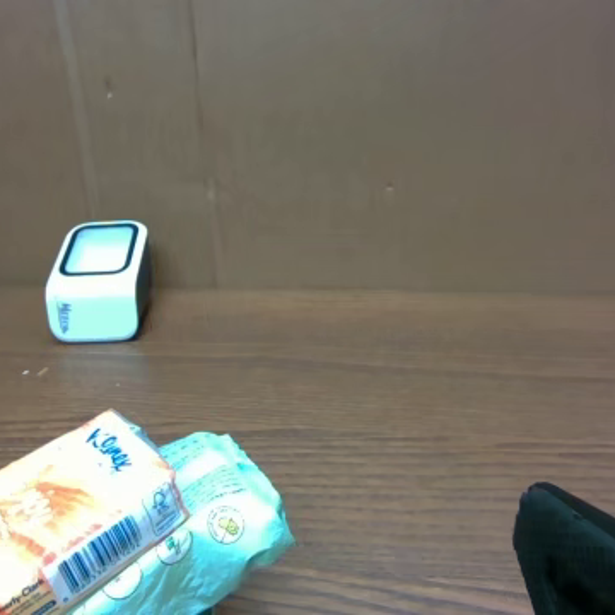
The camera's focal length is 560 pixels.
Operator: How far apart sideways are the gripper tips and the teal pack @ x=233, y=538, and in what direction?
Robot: Left 0.7cm
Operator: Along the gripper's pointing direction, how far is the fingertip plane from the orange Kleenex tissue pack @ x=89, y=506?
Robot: 6.2cm
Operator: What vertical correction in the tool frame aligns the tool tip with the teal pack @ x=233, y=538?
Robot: Down 7.9cm
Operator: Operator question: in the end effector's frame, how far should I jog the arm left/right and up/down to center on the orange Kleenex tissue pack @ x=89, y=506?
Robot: Left 5.3cm / down 6.1cm
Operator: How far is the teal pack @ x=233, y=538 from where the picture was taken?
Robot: 18.7cm
